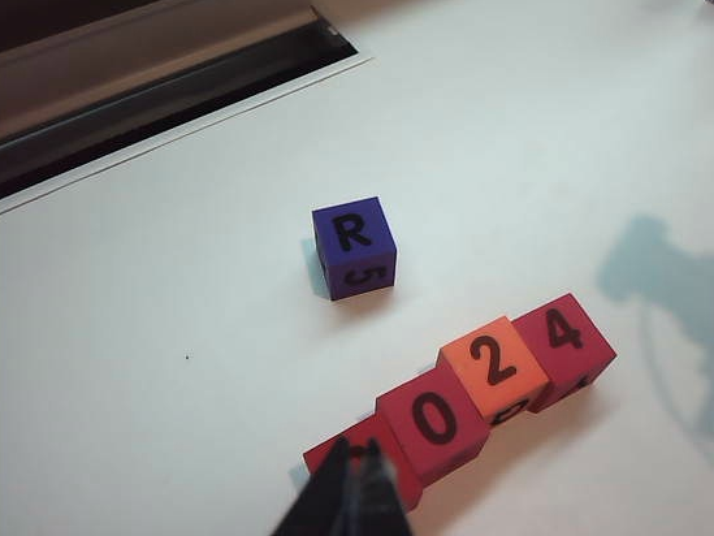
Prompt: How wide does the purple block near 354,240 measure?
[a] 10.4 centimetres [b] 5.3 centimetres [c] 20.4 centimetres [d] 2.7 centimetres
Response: b

